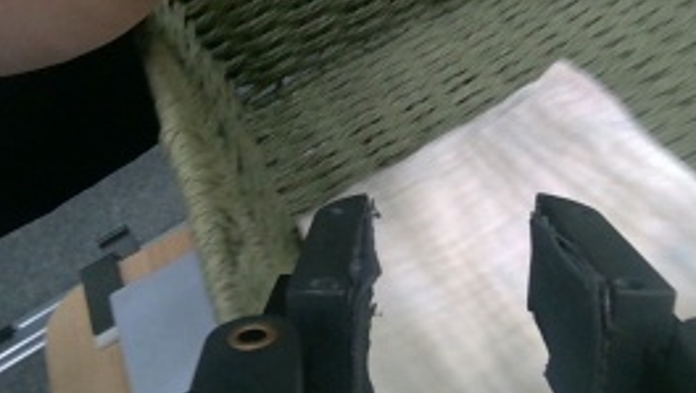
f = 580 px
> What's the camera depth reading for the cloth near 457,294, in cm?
about 20.8 cm
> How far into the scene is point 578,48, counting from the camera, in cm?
about 28.1 cm
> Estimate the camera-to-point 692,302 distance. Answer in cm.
about 17.1 cm
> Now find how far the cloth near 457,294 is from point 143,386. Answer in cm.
about 14.9 cm
